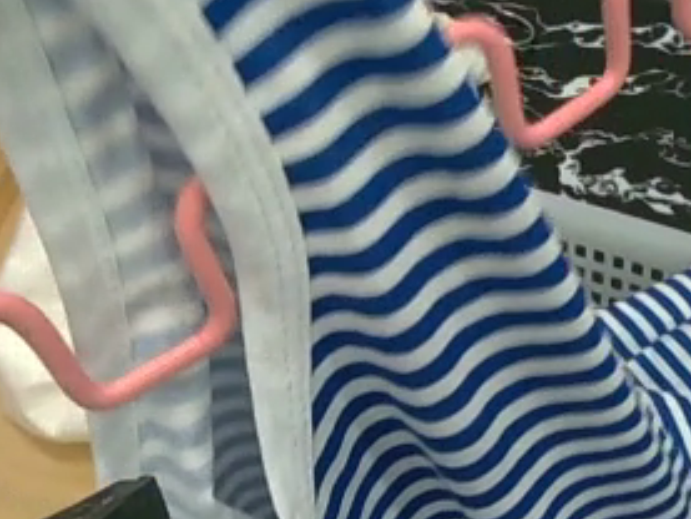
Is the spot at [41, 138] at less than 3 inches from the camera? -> no
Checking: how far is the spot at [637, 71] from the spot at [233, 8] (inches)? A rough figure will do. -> 23 inches
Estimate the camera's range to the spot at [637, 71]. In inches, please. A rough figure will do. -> 27 inches
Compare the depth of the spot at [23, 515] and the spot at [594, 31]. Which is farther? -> the spot at [594, 31]
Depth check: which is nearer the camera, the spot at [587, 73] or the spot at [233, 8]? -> the spot at [233, 8]
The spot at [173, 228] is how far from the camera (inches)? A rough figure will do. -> 6 inches
